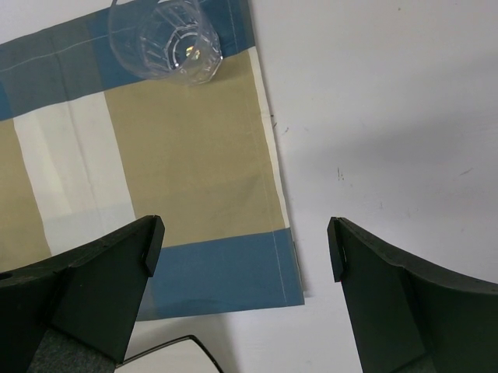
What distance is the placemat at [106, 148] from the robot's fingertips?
approximately 283 millimetres
